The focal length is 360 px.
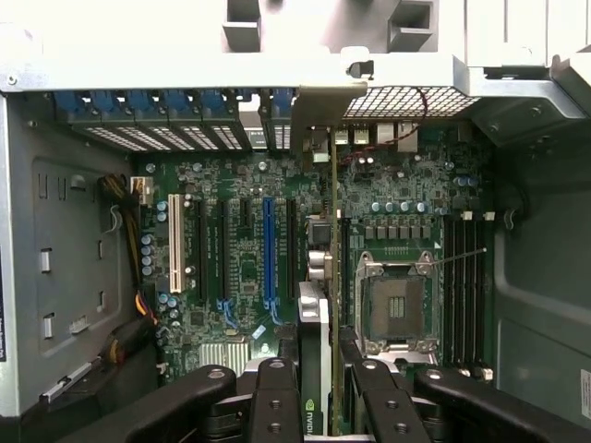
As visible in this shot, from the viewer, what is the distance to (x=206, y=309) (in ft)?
1.074

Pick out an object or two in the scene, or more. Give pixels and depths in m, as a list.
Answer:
- gpu (313, 342): 0.128 m
- motherboard (241, 250): 0.327 m

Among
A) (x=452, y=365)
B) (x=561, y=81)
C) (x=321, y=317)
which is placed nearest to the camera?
(x=321, y=317)

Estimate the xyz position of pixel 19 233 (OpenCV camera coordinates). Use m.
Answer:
(-0.142, 0.004, 0.186)

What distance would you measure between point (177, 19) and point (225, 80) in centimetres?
22.0

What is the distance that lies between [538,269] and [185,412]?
11.47 inches

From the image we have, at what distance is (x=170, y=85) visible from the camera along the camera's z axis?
176 millimetres

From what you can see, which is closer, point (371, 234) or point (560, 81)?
point (560, 81)

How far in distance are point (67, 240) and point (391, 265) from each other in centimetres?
25.3

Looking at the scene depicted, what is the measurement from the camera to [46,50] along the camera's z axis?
337 mm

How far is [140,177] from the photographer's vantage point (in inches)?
11.83

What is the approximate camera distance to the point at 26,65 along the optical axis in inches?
6.84

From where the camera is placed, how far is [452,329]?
333mm

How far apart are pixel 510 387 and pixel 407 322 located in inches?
3.99

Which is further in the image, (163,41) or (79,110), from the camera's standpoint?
(163,41)

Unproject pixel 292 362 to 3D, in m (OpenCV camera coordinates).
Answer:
(-0.001, 0.042, 0.112)

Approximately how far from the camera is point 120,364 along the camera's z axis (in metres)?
0.257

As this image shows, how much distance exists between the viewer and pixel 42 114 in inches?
7.96
